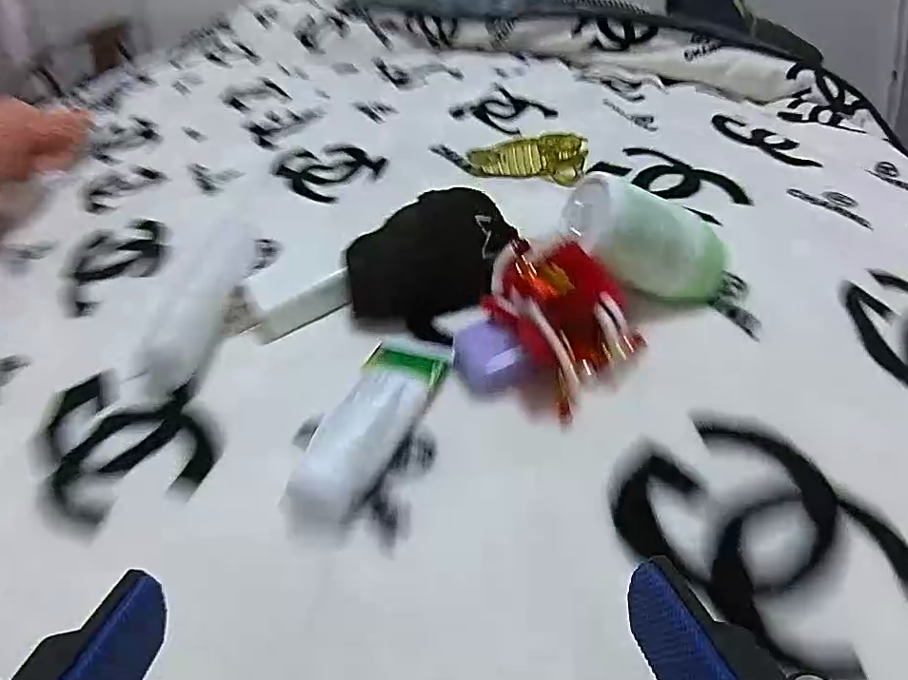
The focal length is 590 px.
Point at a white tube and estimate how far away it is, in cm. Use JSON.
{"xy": [367, 431], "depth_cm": 21.7}
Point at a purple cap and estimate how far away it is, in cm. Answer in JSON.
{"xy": [491, 355], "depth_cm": 24.4}
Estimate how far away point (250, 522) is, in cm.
20.3
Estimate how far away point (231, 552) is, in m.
0.194
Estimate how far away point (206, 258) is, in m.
0.297
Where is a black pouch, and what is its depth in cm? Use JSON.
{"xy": [434, 264], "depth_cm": 27.0}
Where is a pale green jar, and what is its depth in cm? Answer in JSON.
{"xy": [653, 245], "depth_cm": 23.2}
